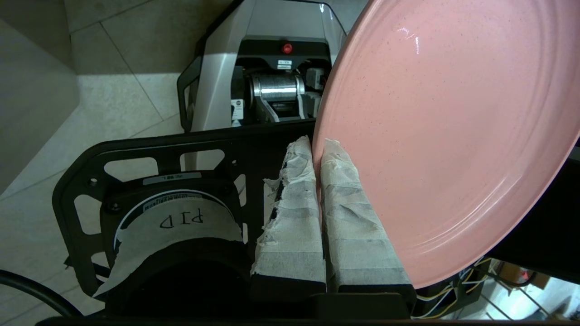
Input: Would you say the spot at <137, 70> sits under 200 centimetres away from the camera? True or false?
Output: true
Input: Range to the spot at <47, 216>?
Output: 95.8 centimetres
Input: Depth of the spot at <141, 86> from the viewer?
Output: 91.0 centimetres
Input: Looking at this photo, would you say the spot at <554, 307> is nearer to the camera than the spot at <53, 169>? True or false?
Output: false
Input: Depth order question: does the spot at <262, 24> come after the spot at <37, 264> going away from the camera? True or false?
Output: false
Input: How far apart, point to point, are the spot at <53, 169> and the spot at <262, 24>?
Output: 78.4 centimetres
